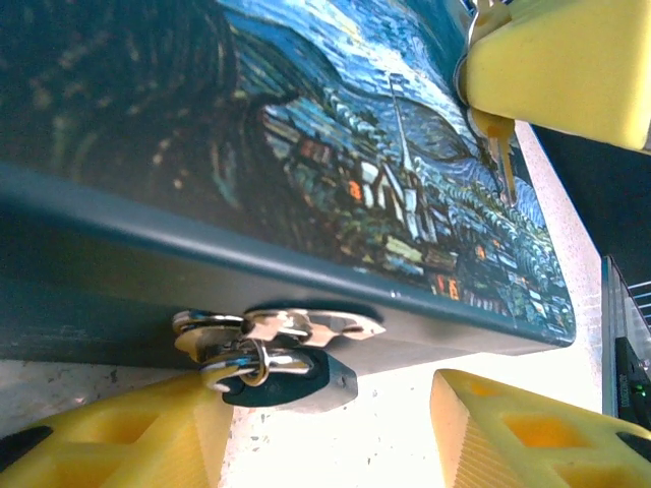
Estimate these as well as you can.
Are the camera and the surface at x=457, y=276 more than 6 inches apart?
no

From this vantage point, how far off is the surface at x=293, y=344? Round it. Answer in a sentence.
The camera's distance to the surface at x=293, y=344 comes out to 3 inches.

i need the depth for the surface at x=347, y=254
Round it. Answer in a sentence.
The surface at x=347, y=254 lies at roughly 2 inches from the camera.

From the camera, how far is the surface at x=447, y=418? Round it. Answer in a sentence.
The range from the camera to the surface at x=447, y=418 is 3 inches.

